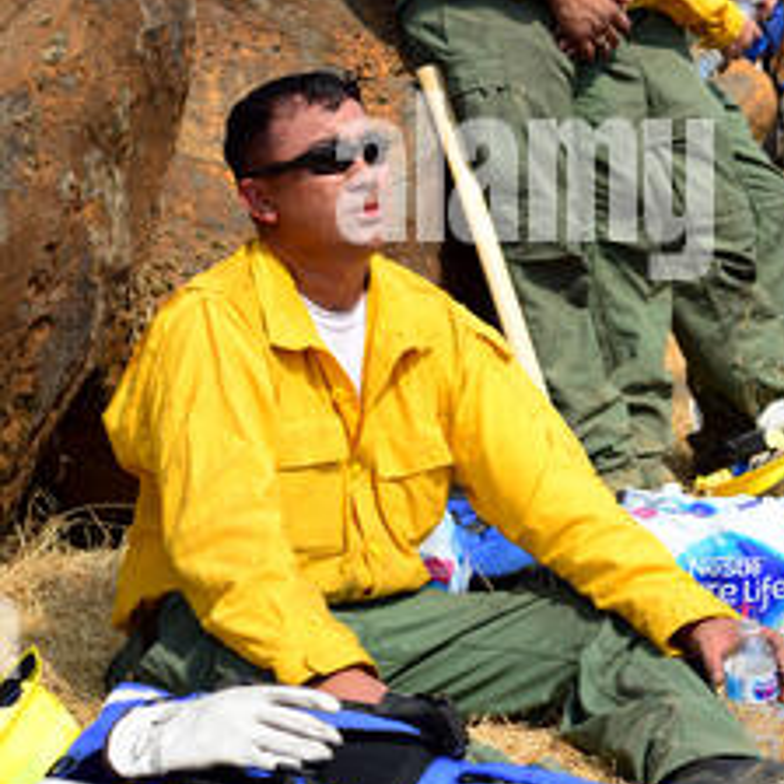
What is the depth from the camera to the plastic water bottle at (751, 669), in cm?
384.4
